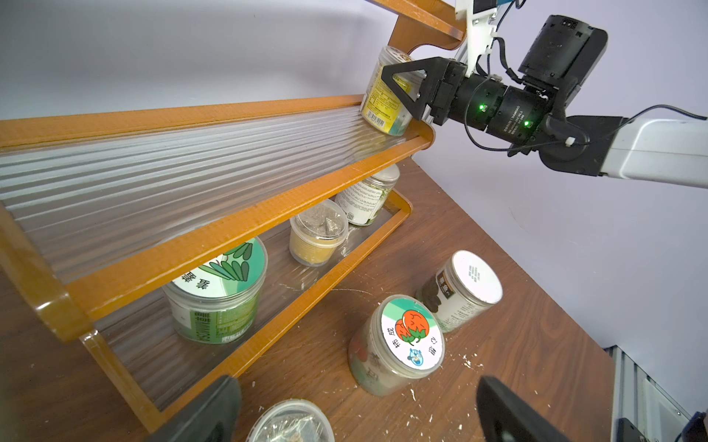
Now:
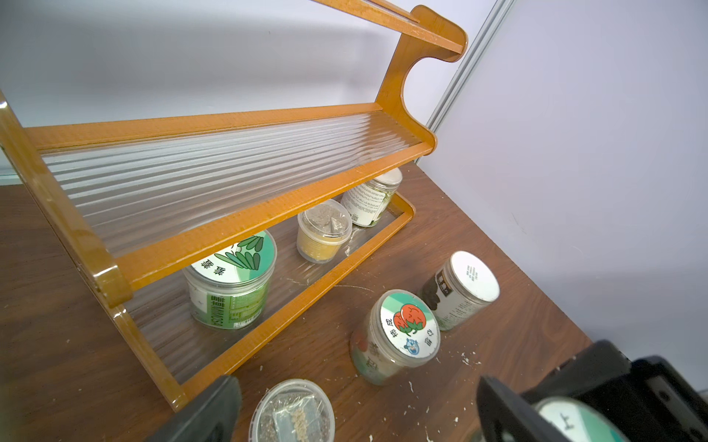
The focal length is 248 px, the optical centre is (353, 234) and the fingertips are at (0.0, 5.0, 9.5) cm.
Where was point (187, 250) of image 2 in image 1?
[160, 268]
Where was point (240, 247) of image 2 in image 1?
[226, 256]
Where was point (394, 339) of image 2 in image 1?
[397, 350]
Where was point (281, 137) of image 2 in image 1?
[269, 132]
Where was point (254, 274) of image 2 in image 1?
[243, 285]
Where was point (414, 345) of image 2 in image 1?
[417, 355]
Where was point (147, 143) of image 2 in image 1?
[114, 140]
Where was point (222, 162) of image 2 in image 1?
[204, 160]
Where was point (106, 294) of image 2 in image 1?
[54, 330]
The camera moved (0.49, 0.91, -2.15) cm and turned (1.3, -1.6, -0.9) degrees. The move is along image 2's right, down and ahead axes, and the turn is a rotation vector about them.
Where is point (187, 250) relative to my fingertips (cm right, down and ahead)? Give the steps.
In image 1: (160, 268)
Lens distortion: small
With the camera's turn undone = (160, 268) rotated by (-1.3, 1.6, 0.9) degrees = (170, 270)
Parallax in y = 270 − 250 = 20 px
Pixels from centre = 270 − 234 = 36 px
Depth = (focal length × move down − pixels from centre × move ahead) ÷ parallax = (248 × 0.91 − 36 × (-2.15)) ÷ 20 = (225.68 − (-77.4)) ÷ 20 = 303.08 ÷ 20 = 15.2 cm
Right of the camera = (x − centre x) × depth ÷ focal length = (187 − 353) × 15.2 ÷ 248 = -10.2 cm
Down from the camera = (y − centre y) × depth ÷ focal length = (250 − 234) × 15.2 ÷ 248 = 1.0 cm
From the fingertips = (right, down, depth) − fingertips = (-10.2, 1.0, 15.2) − (0.0, 5.0, 9.5) = (-10.2, -4.0, 5.7) cm
Would closing now pinch that exact spot? no
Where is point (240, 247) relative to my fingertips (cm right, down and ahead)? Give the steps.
In image 1: (226, 256)
Lens distortion: small
With the camera's turn undone = (226, 256) rotated by (-1.3, 1.6, 0.9) degrees = (234, 259)
Parallax in y = 259 − 247 = 12 px
Pixels from centre = 259 − 234 = 25 px
Depth = (focal length × move down − pixels from centre × move ahead) ÷ parallax = (248 × 0.91 − 25 × (-2.15)) ÷ 12 = (225.68 − (-53.75)) ÷ 12 = 279.43 ÷ 12 = 23.3 cm
Right of the camera = (x − centre x) × depth ÷ focal length = (240 − 353) × 23.3 ÷ 248 = -10.6 cm
Down from the camera = (y − centre y) × depth ÷ focal length = (247 − 234) × 23.3 ÷ 248 = 1.2 cm
From the fingertips = (right, down, depth) − fingertips = (-10.6, 1.2, 23.3) − (0.0, 5.0, 9.5) = (-10.6, -3.8, 13.8) cm
Would closing now pinch that exact spot? no
